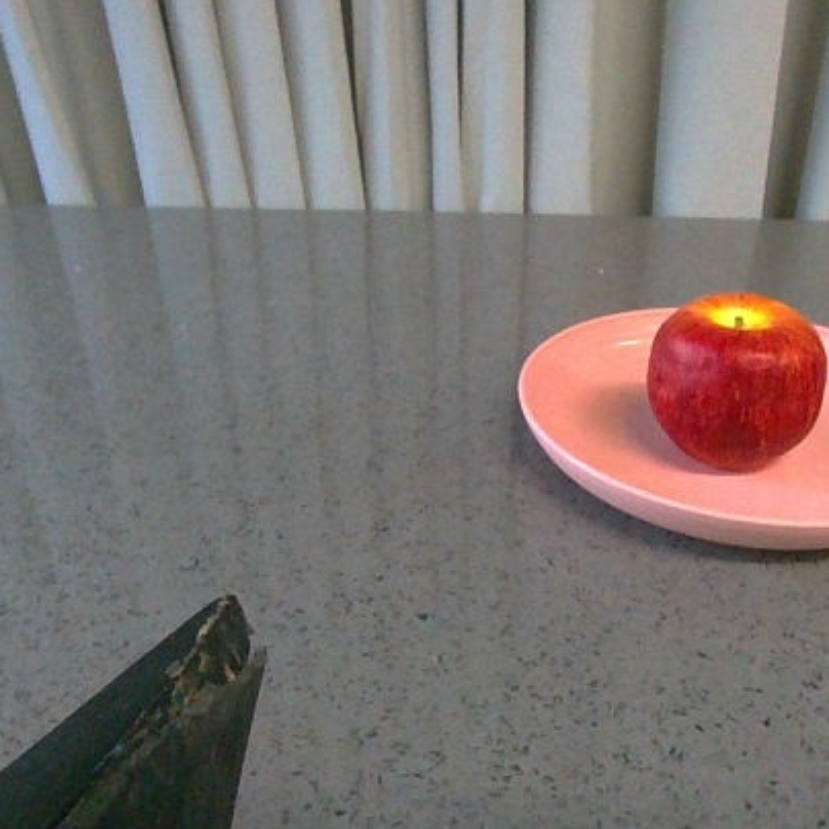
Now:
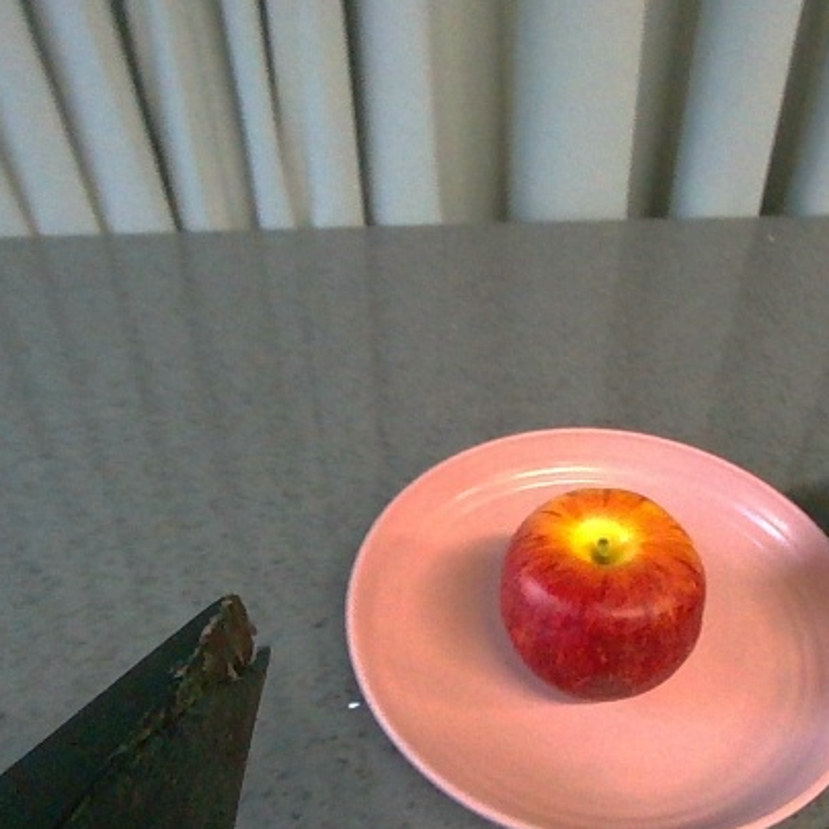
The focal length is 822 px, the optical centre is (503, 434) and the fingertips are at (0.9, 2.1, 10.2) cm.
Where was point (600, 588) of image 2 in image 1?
[736, 336]
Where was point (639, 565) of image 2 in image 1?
[769, 328]
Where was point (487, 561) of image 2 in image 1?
[634, 396]
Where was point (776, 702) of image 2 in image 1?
out of view
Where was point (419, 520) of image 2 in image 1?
[576, 357]
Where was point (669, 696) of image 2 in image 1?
[794, 475]
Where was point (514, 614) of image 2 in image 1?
[660, 373]
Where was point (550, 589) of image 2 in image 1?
[693, 340]
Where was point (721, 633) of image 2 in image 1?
out of view
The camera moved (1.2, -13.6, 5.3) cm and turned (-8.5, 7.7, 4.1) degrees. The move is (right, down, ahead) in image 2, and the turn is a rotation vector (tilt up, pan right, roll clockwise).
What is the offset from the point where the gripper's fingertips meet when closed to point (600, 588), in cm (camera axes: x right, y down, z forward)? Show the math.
Match in image 1: (736, 336)
Lens distortion: small
With the camera's turn undone = (736, 336) rotated by (8.5, -7.7, -4.1) degrees = (614, 201)
Disparity in y = 201 − 588 = -387 px
Pixels from centre = 201 − 434 = -233 px
Depth = (focal length × move down − pixels from centre × move ahead) ÷ disparity = (822 × (-13.6) − (-233) × 5.3) ÷ (-387) = (-11179.2 − (-1234.9)) ÷ (-387) = -9944.3 ÷ (-387) = 25.7 cm
Right of the camera = (x − centre x) × depth ÷ focal length = (600 − 503) × 25.7 ÷ 822 = 3.0 cm
Down from the camera = (y − centre y) × depth ÷ focal length = (588 − 434) × 25.7 ÷ 822 = 4.8 cm
From the fingertips = (right, down, depth) − fingertips = (3.0, 4.8, 25.7) − (0.9, 2.1, 10.2) = (2.1, 2.7, 15.5) cm
Would the fingertips close on that exact spot? no
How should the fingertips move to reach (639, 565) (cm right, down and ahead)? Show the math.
Match in image 1: (769, 328)
Lens distortion: small
With the camera's turn undone = (769, 328) rotated by (8.5, -7.7, -4.1) degrees = (645, 191)
Disparity in y = 191 − 565 = -374 px
Pixels from centre = 191 − 434 = -243 px
Depth = (focal length × move down − pixels from centre × move ahead) ÷ disparity = (822 × (-13.6) − (-243) × 5.3) ÷ (-374) = (-11179.2 − (-1287.9)) ÷ (-374) = -9891.3 ÷ (-374) = 26.4 cm
Right of the camera = (x − centre x) × depth ÷ focal length = (639 − 503) × 26.4 ÷ 822 = 4.4 cm
Down from the camera = (y − centre y) × depth ÷ focal length = (565 − 434) × 26.4 ÷ 822 = 4.2 cm
From the fingertips = (right, down, depth) − fingertips = (4.4, 4.2, 26.4) − (0.9, 2.1, 10.2) = (3.5, 2.1, 16.2) cm
Would the fingertips close on that exact spot? no
